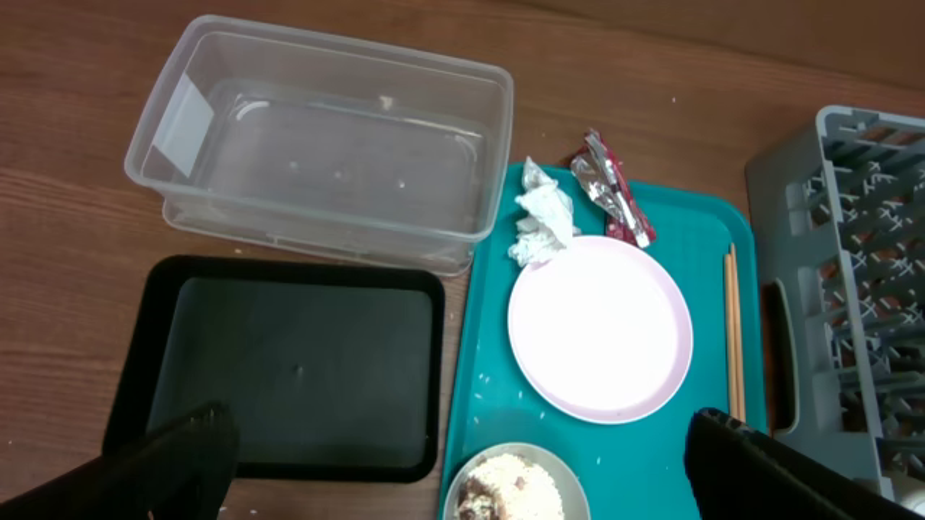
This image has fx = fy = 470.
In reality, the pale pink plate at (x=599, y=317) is 18.4 centimetres wide.
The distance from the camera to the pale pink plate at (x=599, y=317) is 48.1 centimetres.
